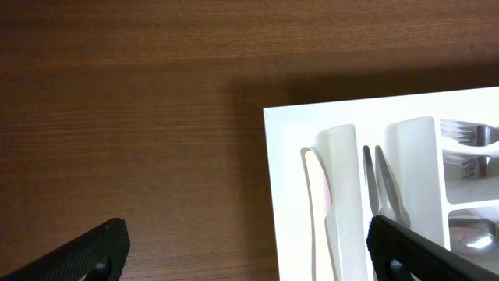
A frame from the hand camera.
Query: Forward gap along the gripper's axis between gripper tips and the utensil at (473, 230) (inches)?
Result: 5.8 inches
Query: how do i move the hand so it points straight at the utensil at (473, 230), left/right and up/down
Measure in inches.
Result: Right 10.3 inches, then down 5.9 inches
